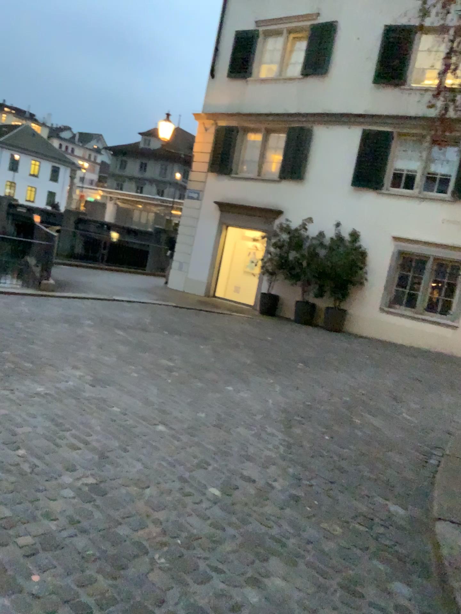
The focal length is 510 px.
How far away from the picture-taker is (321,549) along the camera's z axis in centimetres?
246

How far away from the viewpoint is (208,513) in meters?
2.62

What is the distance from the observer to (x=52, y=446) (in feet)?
10.2

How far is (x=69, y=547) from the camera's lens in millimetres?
2137

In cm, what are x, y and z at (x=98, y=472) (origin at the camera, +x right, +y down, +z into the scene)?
(-73, 96, 287)

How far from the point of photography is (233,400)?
492 cm

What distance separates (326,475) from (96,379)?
239cm

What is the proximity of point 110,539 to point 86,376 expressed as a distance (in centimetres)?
278

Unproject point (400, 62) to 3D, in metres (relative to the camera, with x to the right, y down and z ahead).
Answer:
(1.06, -1.47, 3.17)

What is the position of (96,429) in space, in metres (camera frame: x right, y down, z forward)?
(-0.92, 0.89, 3.52)

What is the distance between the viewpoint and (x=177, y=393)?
15.8ft

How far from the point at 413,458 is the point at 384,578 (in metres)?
2.15

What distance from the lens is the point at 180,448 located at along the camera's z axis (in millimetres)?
3449

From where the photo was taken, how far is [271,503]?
9.40 ft

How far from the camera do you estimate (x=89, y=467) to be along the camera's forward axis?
2.91 m

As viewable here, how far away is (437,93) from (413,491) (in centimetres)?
265

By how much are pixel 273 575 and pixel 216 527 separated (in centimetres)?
41
